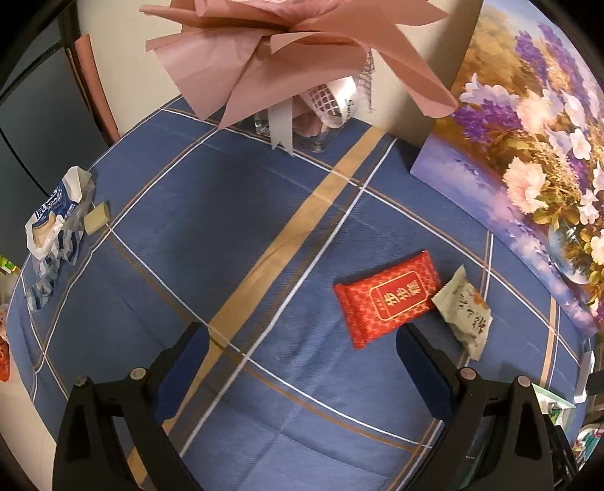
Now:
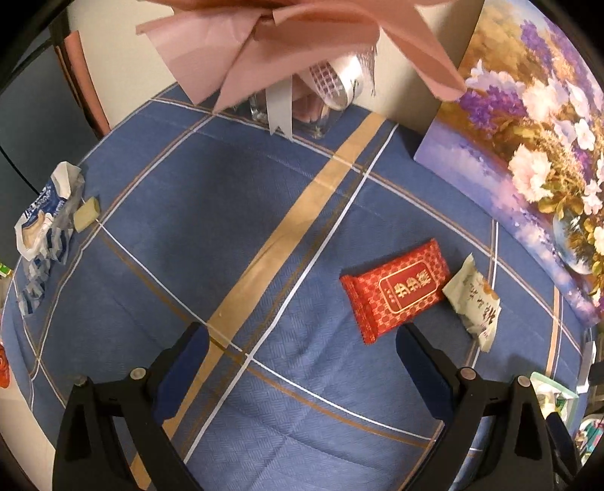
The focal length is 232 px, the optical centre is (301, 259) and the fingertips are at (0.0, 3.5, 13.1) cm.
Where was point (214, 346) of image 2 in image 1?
[214, 346]
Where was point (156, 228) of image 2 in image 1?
[162, 234]
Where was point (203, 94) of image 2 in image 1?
[209, 111]
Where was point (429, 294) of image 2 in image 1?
[418, 303]
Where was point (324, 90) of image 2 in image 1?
[320, 110]
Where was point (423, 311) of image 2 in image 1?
[412, 319]
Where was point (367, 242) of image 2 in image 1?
[361, 253]
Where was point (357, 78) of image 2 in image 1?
[352, 98]
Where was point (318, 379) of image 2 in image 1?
[309, 379]
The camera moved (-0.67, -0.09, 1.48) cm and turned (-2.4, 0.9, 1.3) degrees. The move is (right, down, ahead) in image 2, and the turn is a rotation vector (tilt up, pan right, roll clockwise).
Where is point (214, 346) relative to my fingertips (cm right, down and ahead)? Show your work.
Same point in image 1: (214, 346)
Lens distortion: too large to triangulate
Estimated depth ≈ 16.7 cm
Right of the camera ≈ -7.0 cm
Down from the camera ≈ 7.0 cm
From the fingertips = (right, down, depth) − fingertips = (-7.0, 7.0, 16.7) − (0.0, 3.5, 13.1) = (-7.0, 3.5, 3.6) cm
Between the fingers? no
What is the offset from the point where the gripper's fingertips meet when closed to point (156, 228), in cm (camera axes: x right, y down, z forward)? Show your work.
Same point in image 1: (162, 234)
Lens distortion: too large to triangulate
Estimated depth ≈ 20.2 cm
Right of the camera ≈ -14.8 cm
Down from the camera ≈ -3.1 cm
From the fingertips = (right, down, depth) − fingertips = (-14.8, -3.1, 20.2) − (0.0, 3.5, 13.1) = (-14.8, -6.6, 7.1) cm
Between the fingers? no
